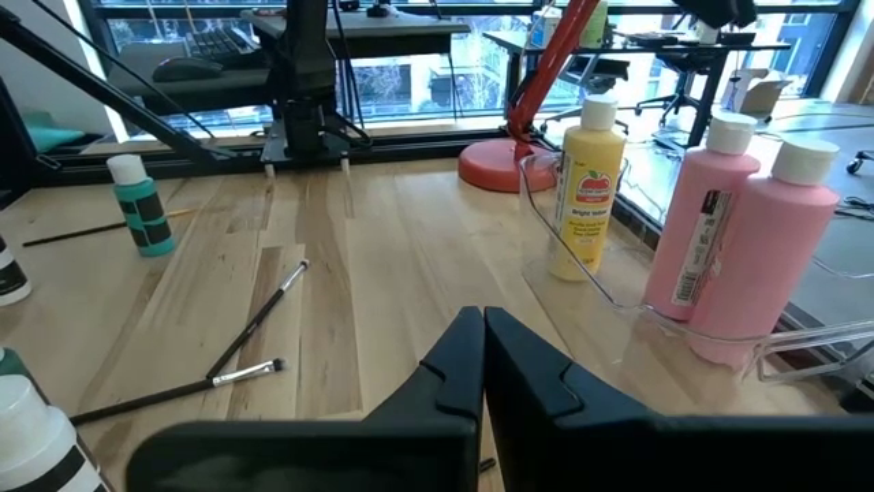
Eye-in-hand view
(1) Would pushing the thin black paintbrush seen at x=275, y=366 away from the pink bottle seen at x=720, y=166 send it rightward in this image?
Solution: no
(2) Would shoving the pink bottle seen at x=720, y=166 rightward bring it closer to the middle of the picture?
Solution: no
(3) If this camera image were flipped horizontally once, which side of the yellow bottle seen at x=593, y=141 would the thin black paintbrush be on: left or right?
Solution: right
(4) Looking from the bottom of the picture upward, is the thin black paintbrush seen earlier than the pink bottle seen at x=720, y=166?
Solution: yes
(5) If the image gets a direction arrow showing which way the yellow bottle seen at x=593, y=141 must move to reach the gripper, does it point left or right?
Solution: left
